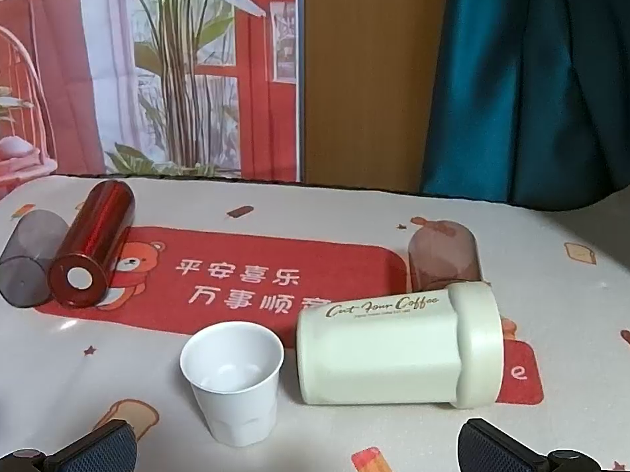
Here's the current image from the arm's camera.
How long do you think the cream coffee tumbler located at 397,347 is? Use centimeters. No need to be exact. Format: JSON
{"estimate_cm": 13}

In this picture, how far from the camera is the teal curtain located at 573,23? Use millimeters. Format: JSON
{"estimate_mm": 404}

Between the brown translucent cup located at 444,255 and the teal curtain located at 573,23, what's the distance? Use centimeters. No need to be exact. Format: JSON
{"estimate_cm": 30}

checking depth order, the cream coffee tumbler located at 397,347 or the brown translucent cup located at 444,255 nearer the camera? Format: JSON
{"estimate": "cream coffee tumbler"}

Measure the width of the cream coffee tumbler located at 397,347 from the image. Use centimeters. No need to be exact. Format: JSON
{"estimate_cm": 7}

